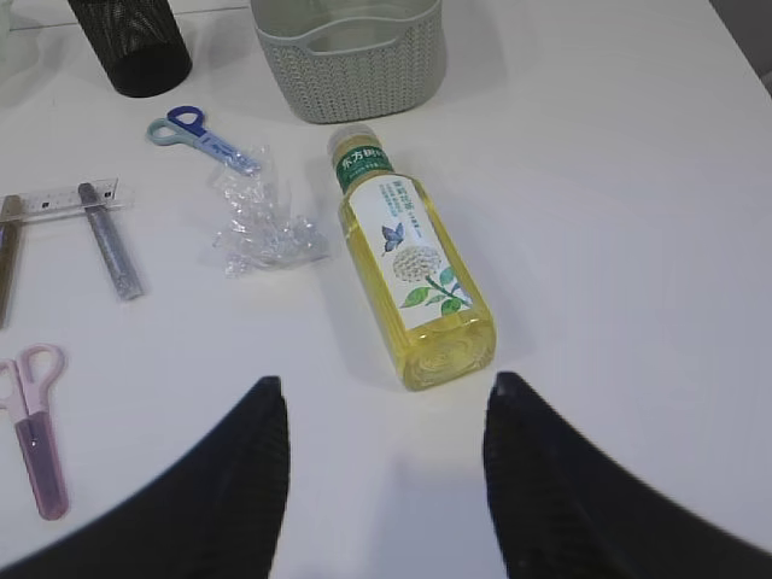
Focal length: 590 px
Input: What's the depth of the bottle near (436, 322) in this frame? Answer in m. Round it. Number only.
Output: 0.32
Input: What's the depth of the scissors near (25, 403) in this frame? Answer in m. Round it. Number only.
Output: 0.38
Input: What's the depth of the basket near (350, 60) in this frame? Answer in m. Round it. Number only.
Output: 0.46
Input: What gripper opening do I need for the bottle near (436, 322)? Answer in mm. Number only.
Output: 59
